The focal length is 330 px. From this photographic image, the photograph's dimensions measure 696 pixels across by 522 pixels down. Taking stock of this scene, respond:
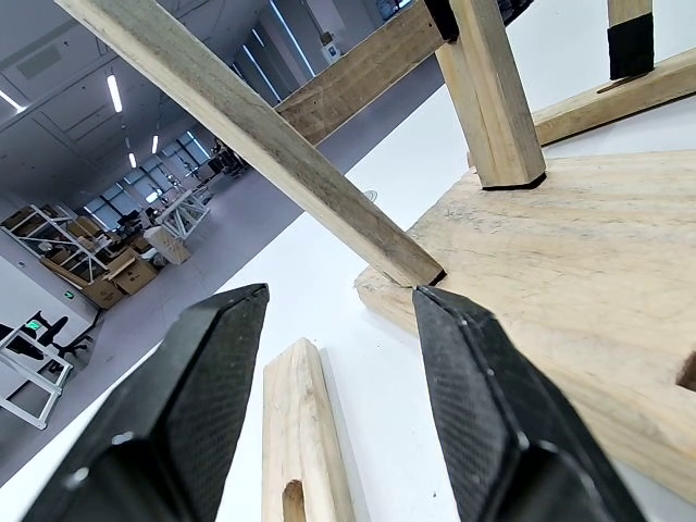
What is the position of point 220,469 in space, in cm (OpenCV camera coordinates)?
(-2.7, 4.0, 6.9)

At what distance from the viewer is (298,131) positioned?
0.511 ft

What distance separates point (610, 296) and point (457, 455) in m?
0.09

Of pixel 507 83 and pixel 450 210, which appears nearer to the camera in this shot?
pixel 507 83

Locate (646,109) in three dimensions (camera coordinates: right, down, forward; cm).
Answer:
(21.3, -12.0, 23.2)

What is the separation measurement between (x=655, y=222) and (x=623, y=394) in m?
0.08

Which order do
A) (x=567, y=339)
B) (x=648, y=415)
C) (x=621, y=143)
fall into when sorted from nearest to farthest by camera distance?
(x=648, y=415) < (x=567, y=339) < (x=621, y=143)

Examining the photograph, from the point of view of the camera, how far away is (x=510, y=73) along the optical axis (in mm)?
180

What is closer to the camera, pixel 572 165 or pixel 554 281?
pixel 554 281

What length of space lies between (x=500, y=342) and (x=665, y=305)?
0.09 metres

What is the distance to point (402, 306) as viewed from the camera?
0.601 feet

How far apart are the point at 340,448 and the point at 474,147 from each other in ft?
0.64

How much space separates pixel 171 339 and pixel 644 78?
1.064 feet

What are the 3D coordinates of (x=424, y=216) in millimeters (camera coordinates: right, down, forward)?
(57, -46, 244)

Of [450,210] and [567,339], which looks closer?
[567,339]

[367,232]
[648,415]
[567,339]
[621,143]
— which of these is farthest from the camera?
[621,143]

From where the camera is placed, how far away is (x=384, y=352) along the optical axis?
0.20m

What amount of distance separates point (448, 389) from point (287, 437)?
0.12m

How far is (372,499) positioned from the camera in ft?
0.46

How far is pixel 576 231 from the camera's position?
0.15 meters

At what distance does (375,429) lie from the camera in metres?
0.17

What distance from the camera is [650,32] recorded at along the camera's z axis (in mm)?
216

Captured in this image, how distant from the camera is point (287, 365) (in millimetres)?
209
